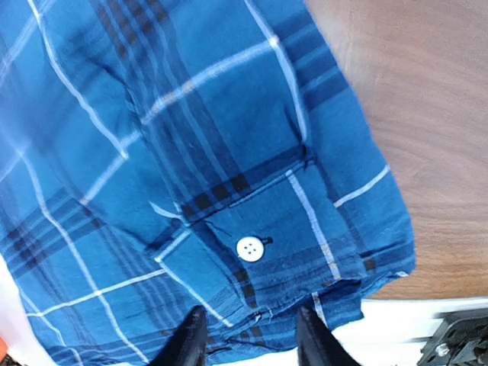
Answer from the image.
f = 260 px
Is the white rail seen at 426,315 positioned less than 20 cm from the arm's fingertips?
yes
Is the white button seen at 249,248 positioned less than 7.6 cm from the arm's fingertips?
yes
